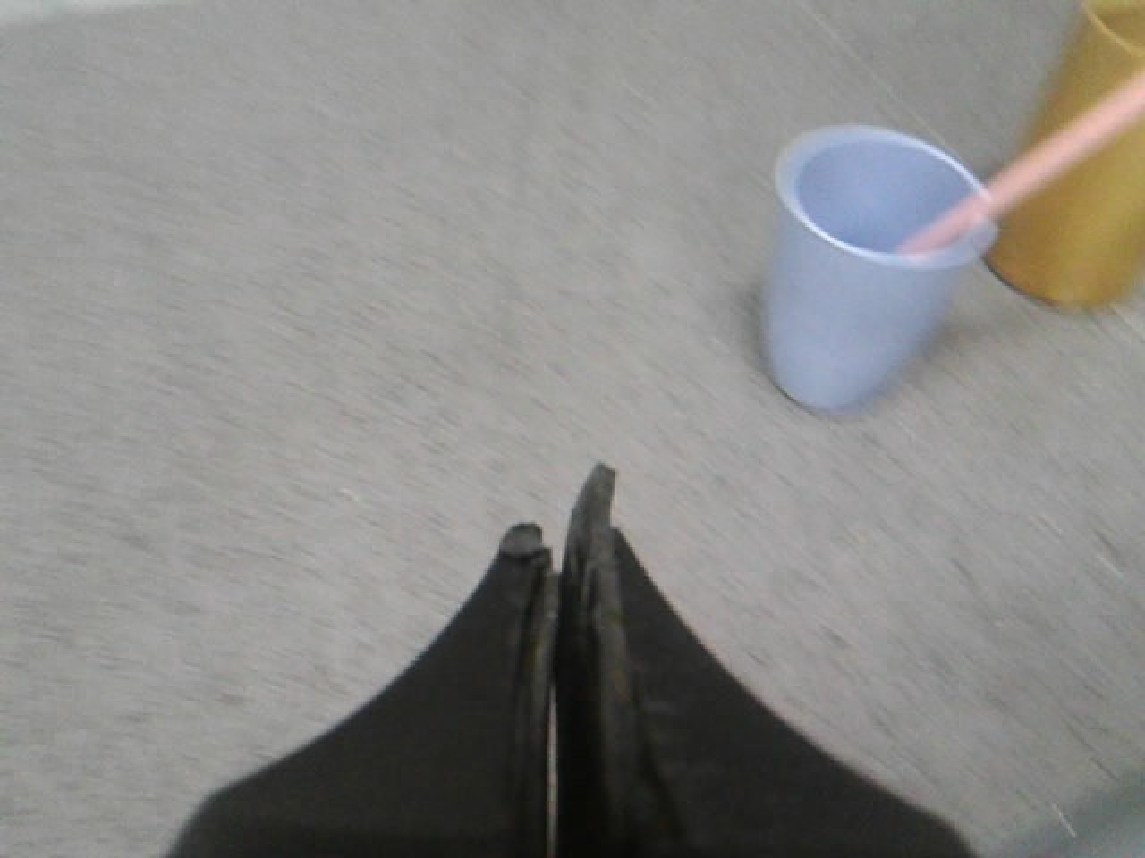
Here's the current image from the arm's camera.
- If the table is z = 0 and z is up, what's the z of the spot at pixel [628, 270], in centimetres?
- approx. 0.0 cm
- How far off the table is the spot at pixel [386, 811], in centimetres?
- approx. 26.1 cm
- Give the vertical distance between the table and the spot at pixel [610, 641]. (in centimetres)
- approx. 23.9 cm
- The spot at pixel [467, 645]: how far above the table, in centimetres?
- approx. 24.0 cm
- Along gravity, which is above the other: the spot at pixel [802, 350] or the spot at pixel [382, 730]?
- the spot at pixel [382, 730]
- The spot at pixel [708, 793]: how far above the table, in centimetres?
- approx. 25.6 cm
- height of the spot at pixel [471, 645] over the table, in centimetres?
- approx. 24.0 cm
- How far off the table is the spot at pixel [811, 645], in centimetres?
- approx. 0.0 cm
